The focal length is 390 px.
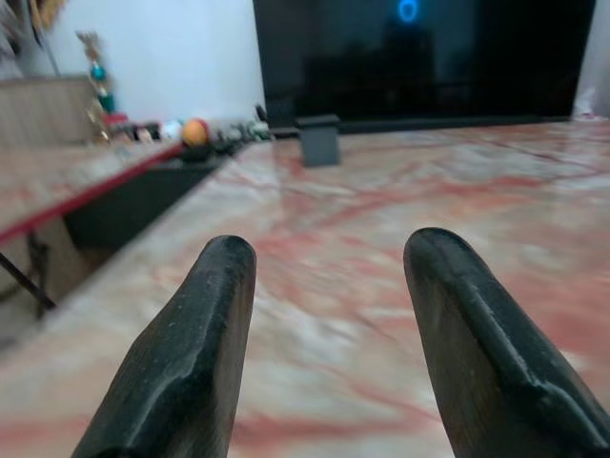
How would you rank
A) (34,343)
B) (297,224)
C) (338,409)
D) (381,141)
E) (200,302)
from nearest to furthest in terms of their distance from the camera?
(200,302), (338,409), (34,343), (297,224), (381,141)

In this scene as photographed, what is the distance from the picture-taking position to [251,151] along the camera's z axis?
2.693 feet

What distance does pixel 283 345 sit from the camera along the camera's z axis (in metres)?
0.272

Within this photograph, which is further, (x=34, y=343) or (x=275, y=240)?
(x=275, y=240)

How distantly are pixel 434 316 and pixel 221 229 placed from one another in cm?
40.0

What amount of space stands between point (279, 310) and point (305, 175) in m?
0.351

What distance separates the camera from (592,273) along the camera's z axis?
306mm

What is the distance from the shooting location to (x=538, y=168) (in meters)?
0.534

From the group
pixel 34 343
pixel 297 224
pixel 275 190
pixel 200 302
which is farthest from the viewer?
pixel 275 190

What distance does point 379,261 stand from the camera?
356mm

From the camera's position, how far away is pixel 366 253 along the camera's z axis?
37.3 cm

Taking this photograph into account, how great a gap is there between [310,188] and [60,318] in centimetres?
34.4

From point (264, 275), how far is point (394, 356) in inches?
5.88

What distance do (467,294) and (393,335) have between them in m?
0.207

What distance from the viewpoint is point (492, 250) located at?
0.354 metres

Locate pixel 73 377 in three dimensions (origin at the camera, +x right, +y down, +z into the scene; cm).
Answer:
(-16.4, 10.5, 26.8)

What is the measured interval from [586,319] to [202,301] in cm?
28.9

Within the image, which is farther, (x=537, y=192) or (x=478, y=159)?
(x=478, y=159)

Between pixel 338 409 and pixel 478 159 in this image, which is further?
pixel 478 159

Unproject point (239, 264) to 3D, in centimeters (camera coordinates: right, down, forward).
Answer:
(-1.6, 0.8, 8.8)

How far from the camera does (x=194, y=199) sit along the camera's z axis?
572 millimetres

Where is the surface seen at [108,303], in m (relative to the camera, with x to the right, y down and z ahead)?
(-0.180, 0.069, 0.345)

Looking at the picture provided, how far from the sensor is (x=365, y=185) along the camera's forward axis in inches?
21.53
